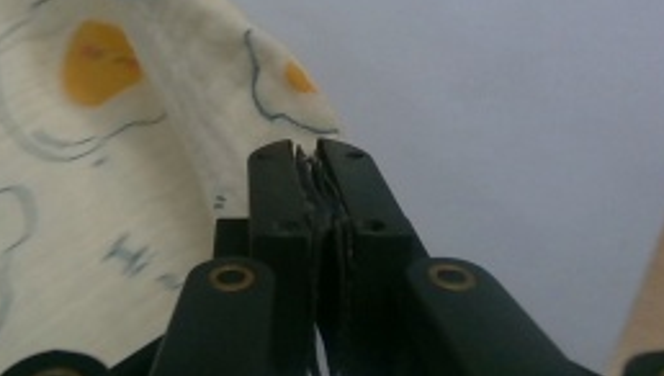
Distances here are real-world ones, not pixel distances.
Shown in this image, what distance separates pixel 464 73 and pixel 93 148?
13.3cm

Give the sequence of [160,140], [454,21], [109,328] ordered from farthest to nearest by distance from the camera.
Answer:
1. [454,21]
2. [160,140]
3. [109,328]

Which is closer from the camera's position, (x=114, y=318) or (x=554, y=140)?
(x=114, y=318)

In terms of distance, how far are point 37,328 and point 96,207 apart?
40 millimetres

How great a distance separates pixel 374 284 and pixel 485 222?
11.0 cm

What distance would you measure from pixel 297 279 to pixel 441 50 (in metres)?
0.150

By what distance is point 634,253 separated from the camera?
0.608ft

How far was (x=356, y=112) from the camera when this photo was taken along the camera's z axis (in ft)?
0.642

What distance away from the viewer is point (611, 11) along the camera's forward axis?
0.224 m

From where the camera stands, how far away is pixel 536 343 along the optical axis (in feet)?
0.213

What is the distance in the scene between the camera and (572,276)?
18.0cm

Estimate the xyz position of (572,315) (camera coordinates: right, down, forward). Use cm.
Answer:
(6.9, 3.7, 17.5)

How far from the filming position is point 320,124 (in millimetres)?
165

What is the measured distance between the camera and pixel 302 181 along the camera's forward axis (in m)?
0.102

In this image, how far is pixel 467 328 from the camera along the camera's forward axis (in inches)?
2.62

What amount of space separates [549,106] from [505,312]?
0.151m

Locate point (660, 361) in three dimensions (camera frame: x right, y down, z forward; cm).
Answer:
(3.4, 1.8, 6.5)

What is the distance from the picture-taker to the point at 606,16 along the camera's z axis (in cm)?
22.3

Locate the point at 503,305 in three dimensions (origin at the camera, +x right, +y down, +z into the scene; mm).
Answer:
(20, 14, 72)

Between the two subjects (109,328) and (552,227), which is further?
(552,227)

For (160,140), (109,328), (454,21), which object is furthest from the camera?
(454,21)

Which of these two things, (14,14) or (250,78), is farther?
(14,14)

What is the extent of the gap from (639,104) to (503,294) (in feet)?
0.539
